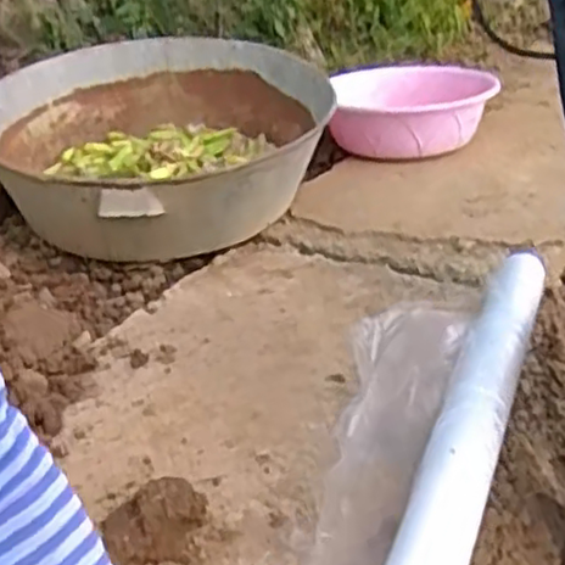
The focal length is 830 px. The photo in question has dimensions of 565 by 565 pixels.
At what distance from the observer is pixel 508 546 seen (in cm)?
90.6

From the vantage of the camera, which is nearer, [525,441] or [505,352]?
[505,352]

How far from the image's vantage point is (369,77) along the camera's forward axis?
2.069m

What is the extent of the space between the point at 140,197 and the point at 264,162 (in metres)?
0.204

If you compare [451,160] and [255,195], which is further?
[451,160]

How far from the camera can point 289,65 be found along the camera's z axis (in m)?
1.639

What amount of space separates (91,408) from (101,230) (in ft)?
1.370

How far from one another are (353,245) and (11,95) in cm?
80.7

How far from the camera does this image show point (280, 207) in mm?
1432

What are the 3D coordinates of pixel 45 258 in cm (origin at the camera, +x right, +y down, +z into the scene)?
(-41.6, -4.1, 143.6)

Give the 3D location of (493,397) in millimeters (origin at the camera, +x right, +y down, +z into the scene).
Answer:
(183, 100, 750)

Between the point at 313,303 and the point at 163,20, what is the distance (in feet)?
4.185

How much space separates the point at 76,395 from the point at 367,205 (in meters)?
0.714

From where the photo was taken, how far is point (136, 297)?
1.296 m

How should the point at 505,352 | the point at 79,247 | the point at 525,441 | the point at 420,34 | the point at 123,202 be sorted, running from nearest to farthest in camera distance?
the point at 505,352 < the point at 525,441 < the point at 123,202 < the point at 79,247 < the point at 420,34

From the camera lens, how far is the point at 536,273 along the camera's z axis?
988mm

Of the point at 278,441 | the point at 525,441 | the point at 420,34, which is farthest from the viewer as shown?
the point at 420,34

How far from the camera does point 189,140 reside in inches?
67.76

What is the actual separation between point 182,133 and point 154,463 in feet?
3.311

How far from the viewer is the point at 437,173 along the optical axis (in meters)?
1.693

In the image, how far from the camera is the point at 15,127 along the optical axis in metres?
1.650

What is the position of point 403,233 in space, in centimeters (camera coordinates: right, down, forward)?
(20.2, -8.4, 141.7)
